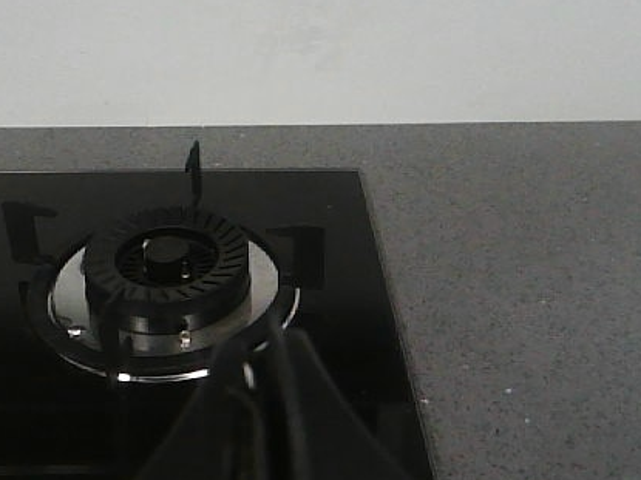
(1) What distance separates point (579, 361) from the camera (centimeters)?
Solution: 49.0cm
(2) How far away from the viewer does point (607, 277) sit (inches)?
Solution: 22.3in
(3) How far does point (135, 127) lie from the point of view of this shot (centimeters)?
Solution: 73.8cm
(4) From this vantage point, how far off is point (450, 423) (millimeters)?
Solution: 441mm
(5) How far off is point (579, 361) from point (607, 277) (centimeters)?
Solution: 10.0cm
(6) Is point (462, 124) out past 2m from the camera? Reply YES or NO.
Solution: NO
